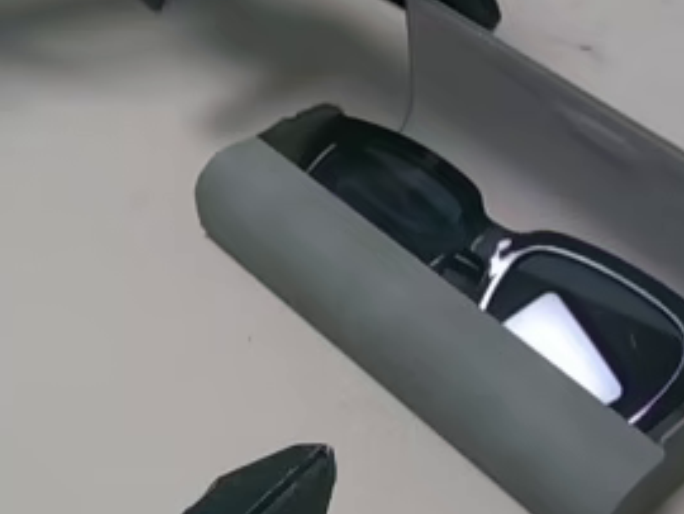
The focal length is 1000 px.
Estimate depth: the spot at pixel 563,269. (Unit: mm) Roughly 259 millimetres.
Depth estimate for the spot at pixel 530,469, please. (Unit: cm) I'd estimate 22.2 centimetres.
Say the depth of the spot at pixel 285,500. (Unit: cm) Roughly 10.5 centimetres.
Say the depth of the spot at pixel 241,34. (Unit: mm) The depth is 382 millimetres.
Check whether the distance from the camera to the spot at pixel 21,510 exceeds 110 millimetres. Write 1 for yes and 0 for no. 1
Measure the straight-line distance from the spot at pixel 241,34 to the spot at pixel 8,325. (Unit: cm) Close to 15.9 centimetres.
